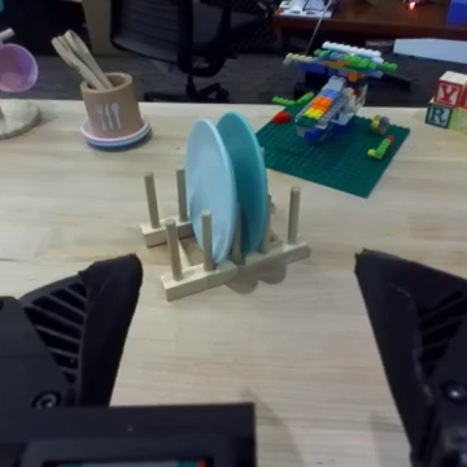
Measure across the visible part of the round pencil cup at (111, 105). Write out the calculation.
True size ≈ 5.6 cm
Edge pixels: (87, 111), (136, 99)
Size in the image = √((136 - 87)² + (111 - 99)²) = 50 px
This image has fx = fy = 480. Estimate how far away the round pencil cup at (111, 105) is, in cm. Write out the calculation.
Distance = focal length × true size / size in the image = 480 × 5.6 / 50 = 53.8 cm
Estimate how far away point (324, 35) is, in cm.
131.6
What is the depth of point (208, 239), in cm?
35.4
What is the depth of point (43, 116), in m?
0.617
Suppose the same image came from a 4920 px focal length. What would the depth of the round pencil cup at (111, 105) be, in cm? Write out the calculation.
Distance = focal length × true size / size in the image = 4920 × 5.6 / 50 = 551.0 cm
